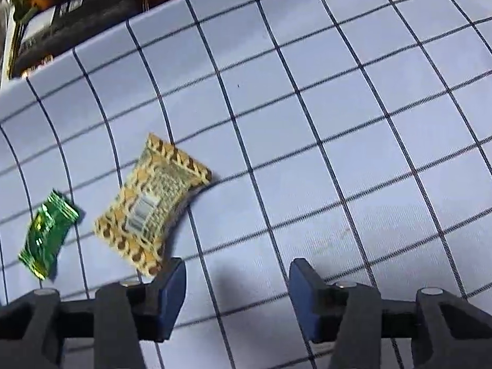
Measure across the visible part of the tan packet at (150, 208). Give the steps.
Real size: about 7.0 cm
Opposite edges: (121, 256), (185, 152)
Size in pixels = sqrt((185 - 121)^2 + (256 - 152)^2) = 122 px
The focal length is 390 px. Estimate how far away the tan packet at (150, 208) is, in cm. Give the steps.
Distance from the camera = focal length * real size / size in pixels = 390 * 7.0 / 122 = 22.4 cm
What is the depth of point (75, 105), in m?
0.251
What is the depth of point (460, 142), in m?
0.187
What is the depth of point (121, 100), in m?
0.250
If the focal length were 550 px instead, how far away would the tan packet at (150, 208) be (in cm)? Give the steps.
Distance from the camera = focal length * real size / size in pixels = 550 * 7.0 / 122 = 31.6 cm
